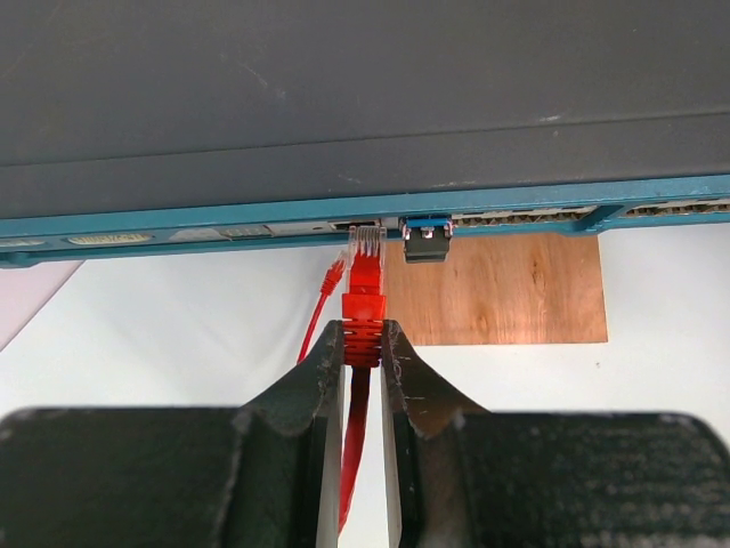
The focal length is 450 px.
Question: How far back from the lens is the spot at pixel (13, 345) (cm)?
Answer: Roughly 44.6 cm.

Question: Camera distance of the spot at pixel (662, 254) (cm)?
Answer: Roughly 40.2 cm.

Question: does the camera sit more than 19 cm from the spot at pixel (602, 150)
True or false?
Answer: False.

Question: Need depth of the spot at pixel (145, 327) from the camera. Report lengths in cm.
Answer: Roughly 43.7 cm.

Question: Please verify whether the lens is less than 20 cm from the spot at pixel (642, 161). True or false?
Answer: True.

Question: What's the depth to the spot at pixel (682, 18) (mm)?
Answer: Roughly 116 mm.

